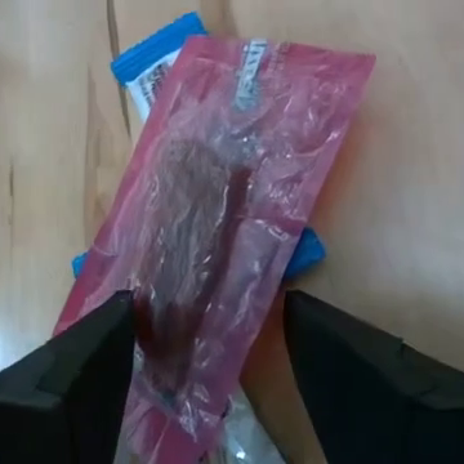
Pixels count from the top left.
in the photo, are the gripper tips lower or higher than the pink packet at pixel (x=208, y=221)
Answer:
The gripper tips are lower in the photo.
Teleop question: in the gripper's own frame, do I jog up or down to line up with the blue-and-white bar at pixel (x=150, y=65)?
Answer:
To aim directly at the blue-and-white bar at pixel (x=150, y=65), the end effector must shift, in its own frame, up.
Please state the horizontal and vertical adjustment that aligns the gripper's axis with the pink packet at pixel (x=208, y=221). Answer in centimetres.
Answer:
Aligning the claw with the pink packet at pixel (x=208, y=221) in the gripper's frame takes 0.1 cm left and 2.1 cm up.
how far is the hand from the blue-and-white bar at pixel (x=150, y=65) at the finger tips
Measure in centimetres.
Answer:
Around 8.2 cm to the blue-and-white bar at pixel (x=150, y=65).
